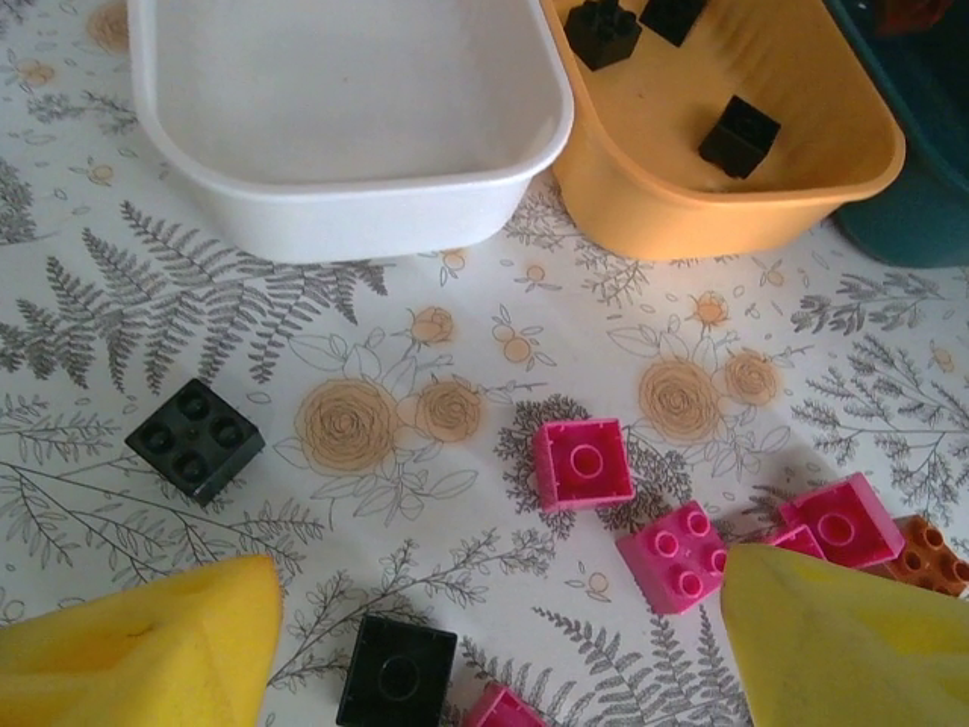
- Which side of the pink lego at (x=674, y=556), left or right in the camera view, faces away from the small black plastic block at (x=197, y=439)?
- right
- In a Ken Burns effect going from the pink lego at (x=674, y=556) to the small black plastic block at (x=197, y=439), does the view drift right or left?
- left
